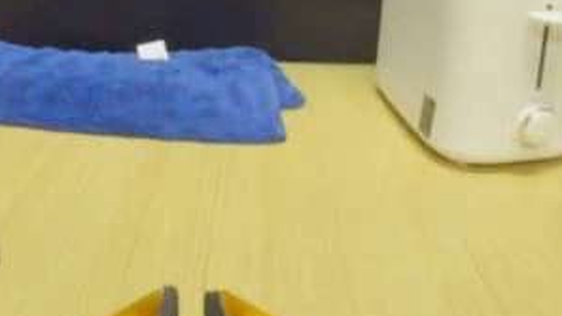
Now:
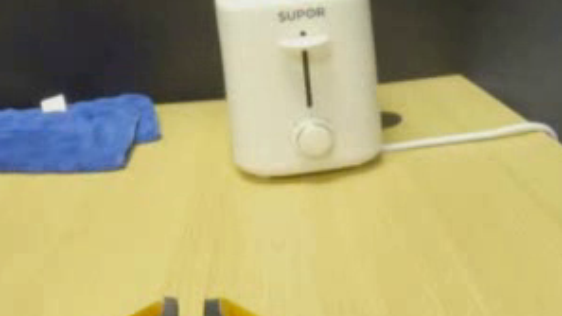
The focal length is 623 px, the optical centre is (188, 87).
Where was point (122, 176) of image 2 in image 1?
[282, 150]
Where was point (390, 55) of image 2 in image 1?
hidden
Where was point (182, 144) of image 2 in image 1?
[327, 114]
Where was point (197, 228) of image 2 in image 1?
[433, 221]
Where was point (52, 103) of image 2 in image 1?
[150, 48]
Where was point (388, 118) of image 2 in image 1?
hidden
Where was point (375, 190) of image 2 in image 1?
out of view
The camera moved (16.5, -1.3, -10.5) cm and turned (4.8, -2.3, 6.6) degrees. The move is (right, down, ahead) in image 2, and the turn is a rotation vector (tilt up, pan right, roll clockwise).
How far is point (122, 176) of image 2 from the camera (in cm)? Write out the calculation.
Same point in image 1: (282, 150)
Lens distortion: too large to triangulate
Estimated depth ≈ 56.4 cm
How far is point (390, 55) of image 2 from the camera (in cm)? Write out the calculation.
Same point in image 1: hidden, so can't triangulate
Estimated depth ≈ 74.2 cm
